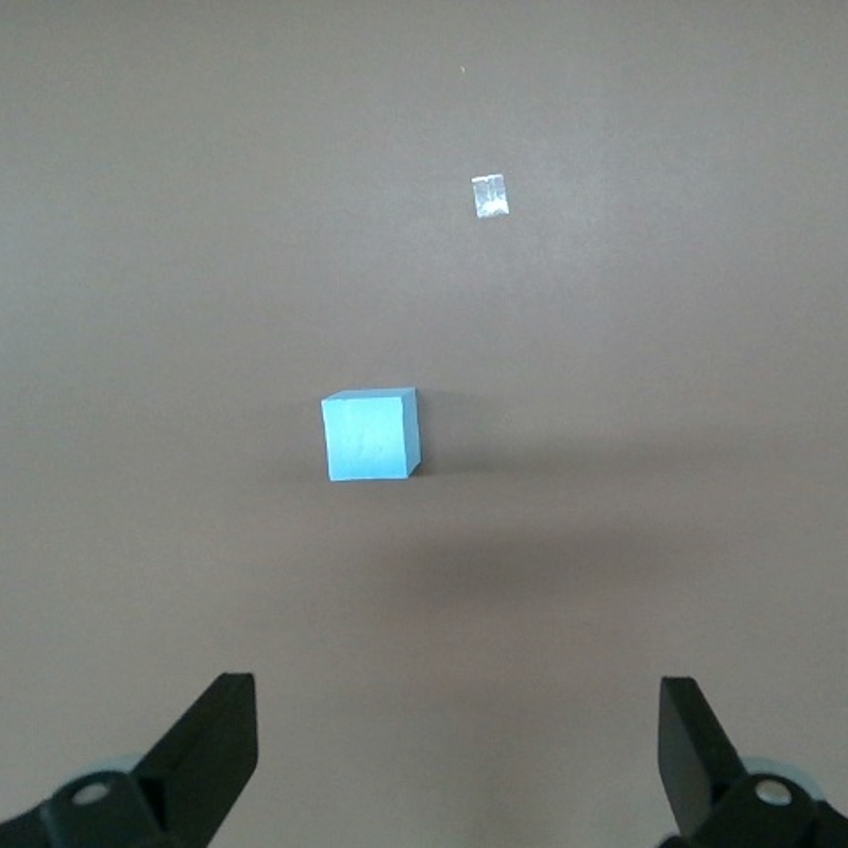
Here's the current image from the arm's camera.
The distance from the gripper fingertips to the blue block at (370, 423) is what? Tell me briefly. Something like 0.344 metres.
